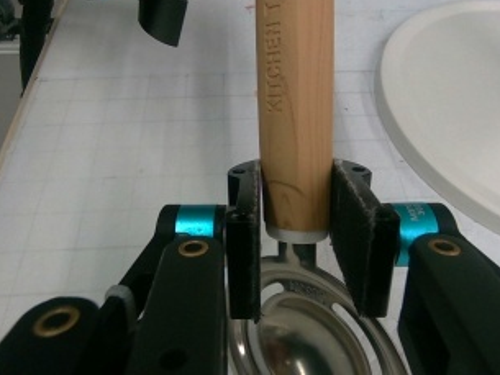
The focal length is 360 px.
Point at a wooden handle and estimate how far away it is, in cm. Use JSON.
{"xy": [294, 2], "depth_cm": 9.1}
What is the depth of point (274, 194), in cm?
9.2
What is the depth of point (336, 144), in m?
0.204
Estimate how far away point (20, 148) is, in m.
0.198
